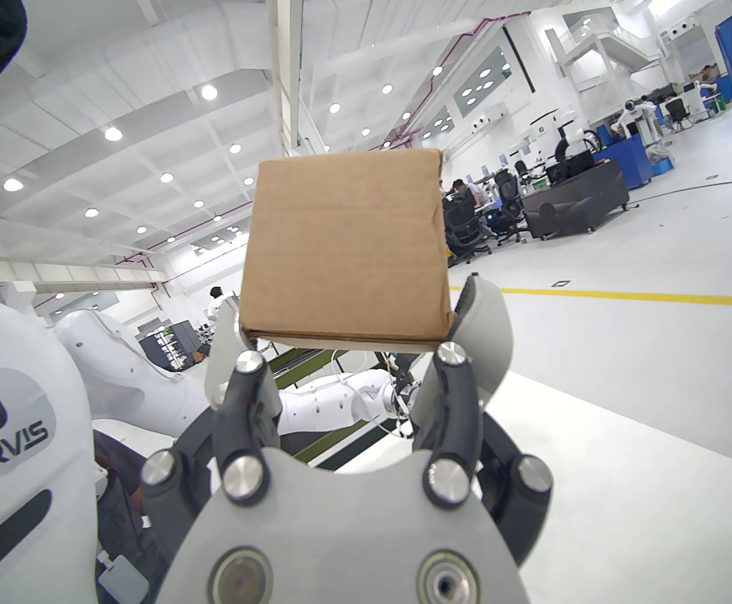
Give me the depth of the carton located at (342, 246). Use inches. Digits only. Answer: 4.3
From this photo, how wide is the carton located at (342, 246)? Use inches. Digits only. Answer: 3.1
